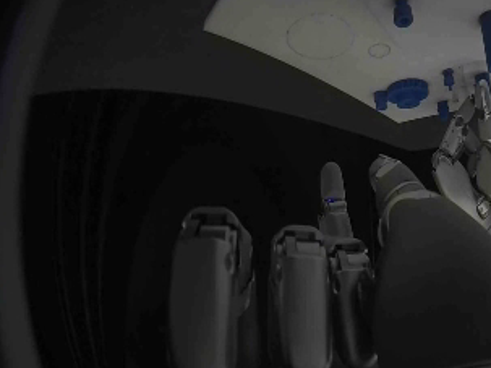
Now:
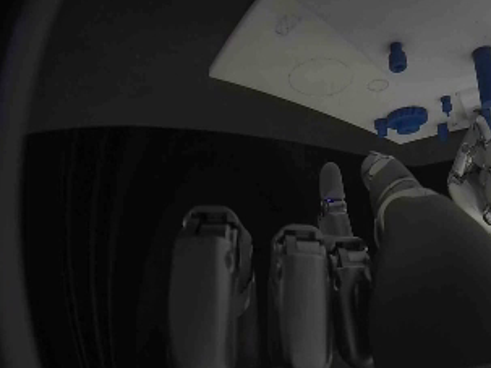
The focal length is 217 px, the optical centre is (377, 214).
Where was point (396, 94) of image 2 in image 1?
[397, 63]
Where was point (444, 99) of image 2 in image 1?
[447, 72]
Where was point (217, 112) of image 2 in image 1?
[211, 75]
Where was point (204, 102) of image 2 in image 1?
[198, 63]
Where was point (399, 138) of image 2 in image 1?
[398, 115]
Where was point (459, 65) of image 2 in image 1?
[465, 30]
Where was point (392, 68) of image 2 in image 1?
[397, 23]
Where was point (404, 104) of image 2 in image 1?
[405, 75]
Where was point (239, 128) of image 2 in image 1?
[233, 95]
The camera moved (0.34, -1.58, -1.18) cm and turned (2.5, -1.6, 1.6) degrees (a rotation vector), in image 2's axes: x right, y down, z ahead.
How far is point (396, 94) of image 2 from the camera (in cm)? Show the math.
In image 1: (397, 63)
Lens distortion: too large to triangulate
Estimated depth ~ 24.5 cm
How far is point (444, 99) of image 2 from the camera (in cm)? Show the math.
In image 1: (447, 72)
Lens distortion: too large to triangulate
Estimated depth ~ 25.8 cm
